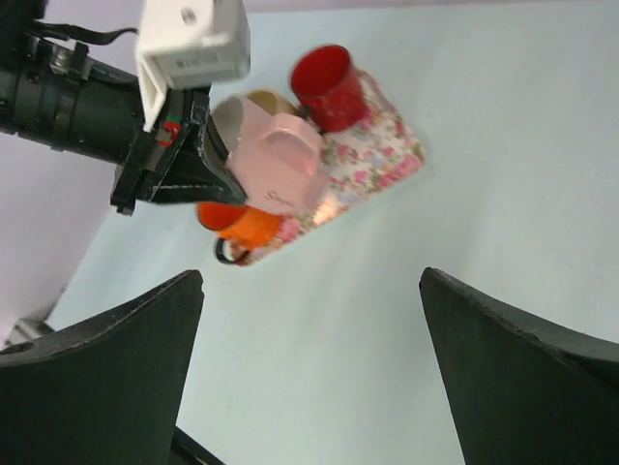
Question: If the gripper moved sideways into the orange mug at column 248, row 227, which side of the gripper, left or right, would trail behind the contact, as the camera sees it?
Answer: Right.

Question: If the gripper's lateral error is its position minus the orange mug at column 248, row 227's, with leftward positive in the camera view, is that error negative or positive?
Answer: Negative.

